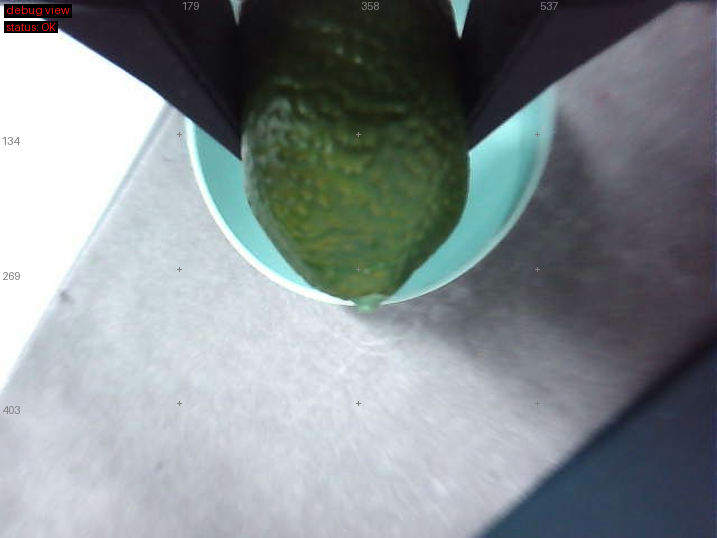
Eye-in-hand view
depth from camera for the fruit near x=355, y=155 around 97 mm
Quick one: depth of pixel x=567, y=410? around 215 mm
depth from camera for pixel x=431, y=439 around 235 mm
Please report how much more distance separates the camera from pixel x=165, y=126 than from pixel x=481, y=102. around 155 mm
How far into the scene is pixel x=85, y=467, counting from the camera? around 301 mm
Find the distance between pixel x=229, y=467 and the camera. around 271 mm
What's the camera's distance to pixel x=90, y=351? around 286 mm
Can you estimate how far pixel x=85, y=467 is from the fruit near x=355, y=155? around 293 mm
